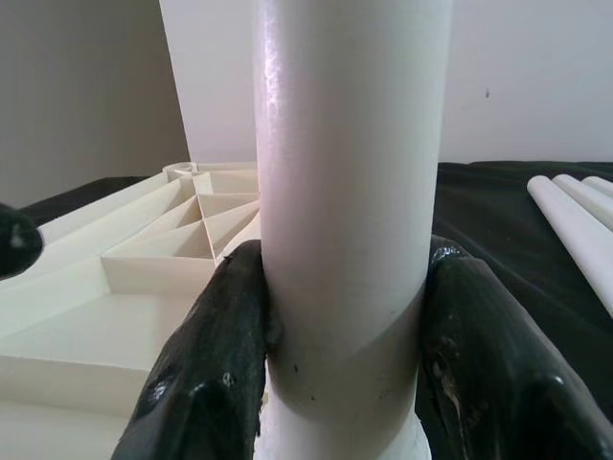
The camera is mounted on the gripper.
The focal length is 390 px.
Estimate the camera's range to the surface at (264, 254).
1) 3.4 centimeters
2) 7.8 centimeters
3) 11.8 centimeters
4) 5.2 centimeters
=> 2)
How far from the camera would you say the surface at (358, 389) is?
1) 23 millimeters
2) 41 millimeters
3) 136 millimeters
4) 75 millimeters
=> 4)
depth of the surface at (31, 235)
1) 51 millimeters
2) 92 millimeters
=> 2)
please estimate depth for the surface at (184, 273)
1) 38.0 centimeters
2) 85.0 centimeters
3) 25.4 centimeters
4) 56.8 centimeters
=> 3)
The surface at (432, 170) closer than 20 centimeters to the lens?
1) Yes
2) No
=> 1)
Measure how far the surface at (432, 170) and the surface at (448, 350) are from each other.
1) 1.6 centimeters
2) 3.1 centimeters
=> 2)
